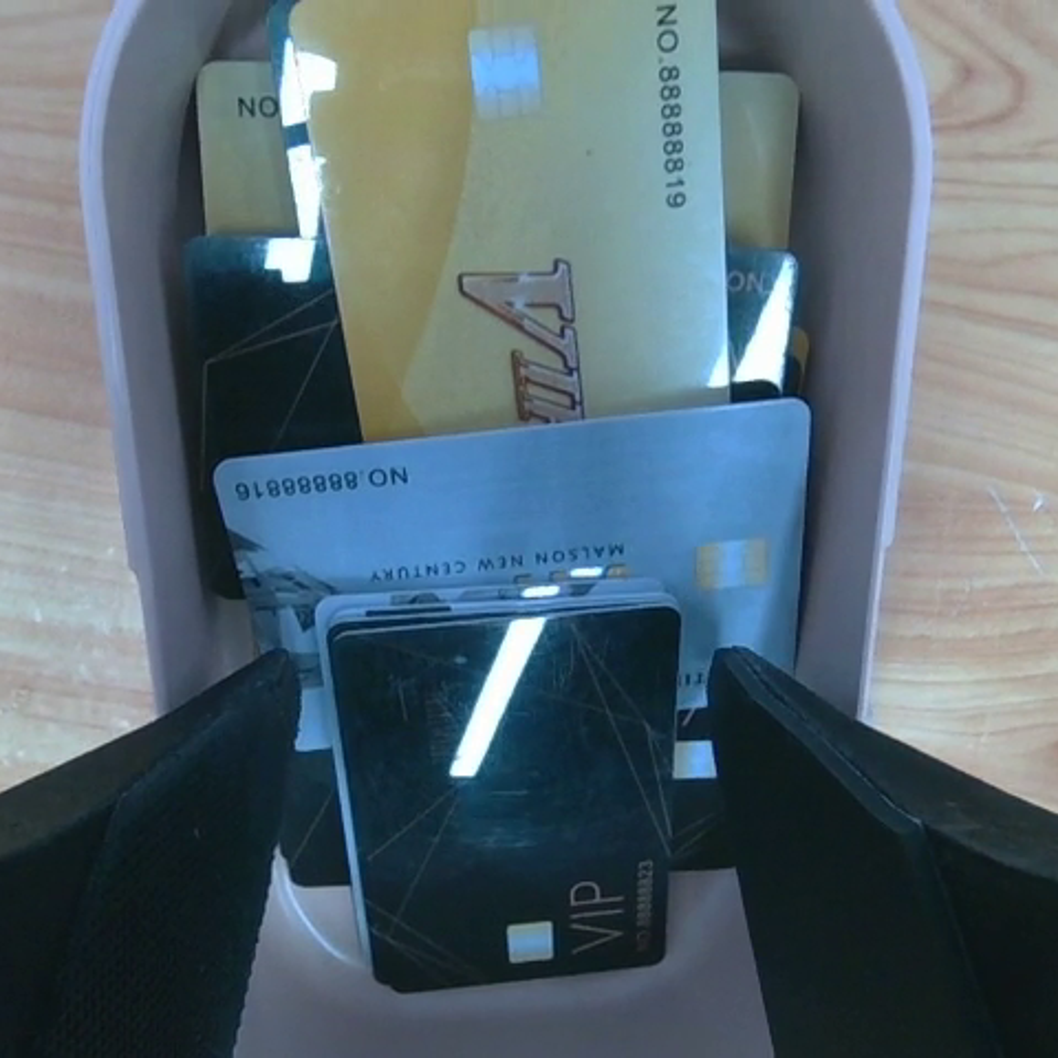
> Tell me if the black VIP card at 505,715 would slide into a 2cm opening without touching the sides. Yes or no?
No
> How far is the yellow card at 512,115 from me, looking through this camera in cm? No need to be exact.
12cm
> What is the depth value of the gold card at 759,93 in cm? No need to be exact.
13cm
> What's the distance to the black VIP card at 505,715 from the camera position in cm? No need to be exact.
15cm
